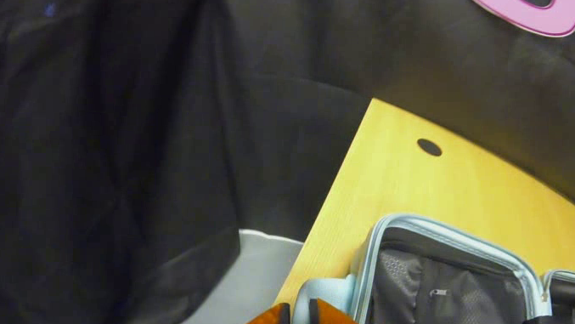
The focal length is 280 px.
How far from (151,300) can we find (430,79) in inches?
38.15

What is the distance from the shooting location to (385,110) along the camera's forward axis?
1.792 ft

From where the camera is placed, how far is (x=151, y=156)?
1.771 feet

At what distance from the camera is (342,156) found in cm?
70.6

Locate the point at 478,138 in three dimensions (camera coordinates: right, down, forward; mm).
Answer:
(443, -78, 522)

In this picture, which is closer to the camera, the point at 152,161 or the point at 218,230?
the point at 152,161

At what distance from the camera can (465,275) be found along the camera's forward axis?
0.663 ft

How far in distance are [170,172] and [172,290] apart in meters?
0.440

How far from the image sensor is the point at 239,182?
89.0 cm

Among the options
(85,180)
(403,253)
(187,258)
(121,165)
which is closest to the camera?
(403,253)

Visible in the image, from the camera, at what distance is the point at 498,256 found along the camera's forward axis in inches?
7.57

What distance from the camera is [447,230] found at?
0.676 ft

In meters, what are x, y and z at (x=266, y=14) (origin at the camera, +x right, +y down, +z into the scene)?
(-0.049, -0.355, 0.497)

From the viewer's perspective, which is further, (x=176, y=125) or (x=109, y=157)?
(x=176, y=125)

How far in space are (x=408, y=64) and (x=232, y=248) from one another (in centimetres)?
86.5

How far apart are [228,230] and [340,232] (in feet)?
2.277

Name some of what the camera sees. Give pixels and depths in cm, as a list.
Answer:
- table (440, 188): 38.2 cm
- suitcase (440, 306): 17.9 cm

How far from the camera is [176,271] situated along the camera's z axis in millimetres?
712
